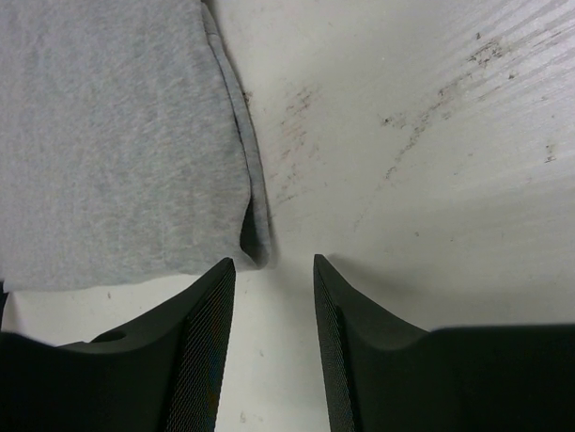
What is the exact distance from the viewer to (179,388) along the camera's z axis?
0.073 m

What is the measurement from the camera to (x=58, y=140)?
0.933ft

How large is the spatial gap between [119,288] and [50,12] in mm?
203

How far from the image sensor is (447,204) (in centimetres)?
12.3

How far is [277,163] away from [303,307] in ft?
0.214

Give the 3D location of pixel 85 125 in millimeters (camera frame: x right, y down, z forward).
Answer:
(-142, -63, 256)

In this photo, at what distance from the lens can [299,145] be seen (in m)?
0.154

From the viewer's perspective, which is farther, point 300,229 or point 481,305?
point 300,229

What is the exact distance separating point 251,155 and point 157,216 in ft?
0.281

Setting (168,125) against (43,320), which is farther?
(43,320)

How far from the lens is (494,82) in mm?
109

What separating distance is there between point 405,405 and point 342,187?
4.20 inches

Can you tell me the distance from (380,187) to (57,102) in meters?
0.262

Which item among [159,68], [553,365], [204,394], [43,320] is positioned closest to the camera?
[553,365]

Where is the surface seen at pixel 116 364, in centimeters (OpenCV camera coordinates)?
(-2.3, 2.0, 4.8)

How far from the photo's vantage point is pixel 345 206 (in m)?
0.146

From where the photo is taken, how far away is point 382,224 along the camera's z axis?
138 mm

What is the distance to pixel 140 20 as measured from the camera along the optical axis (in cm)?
20.1

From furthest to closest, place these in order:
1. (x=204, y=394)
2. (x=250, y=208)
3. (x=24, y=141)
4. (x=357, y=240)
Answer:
(x=24, y=141) > (x=250, y=208) > (x=357, y=240) > (x=204, y=394)

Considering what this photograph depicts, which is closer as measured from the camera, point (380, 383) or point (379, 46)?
point (380, 383)

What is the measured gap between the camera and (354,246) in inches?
5.76

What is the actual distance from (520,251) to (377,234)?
0.153 ft

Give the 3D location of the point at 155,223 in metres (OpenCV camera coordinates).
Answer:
(-0.080, 0.005, 0.224)
